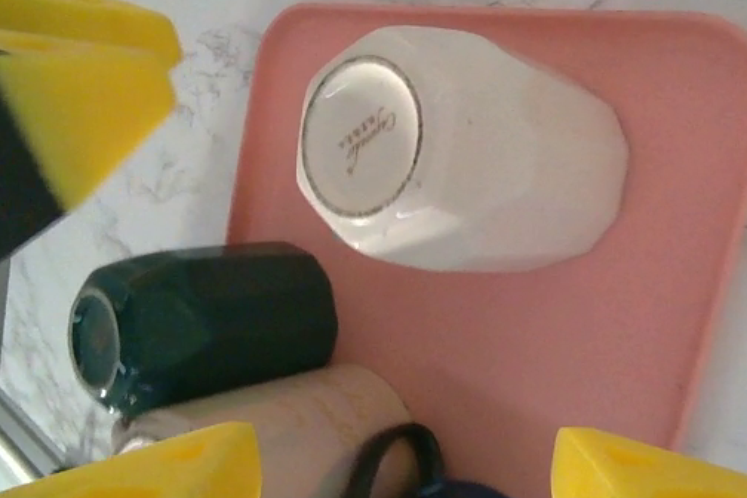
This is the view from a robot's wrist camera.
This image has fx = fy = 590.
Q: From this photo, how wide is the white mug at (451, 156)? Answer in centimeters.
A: 7
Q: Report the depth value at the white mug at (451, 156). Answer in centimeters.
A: 15
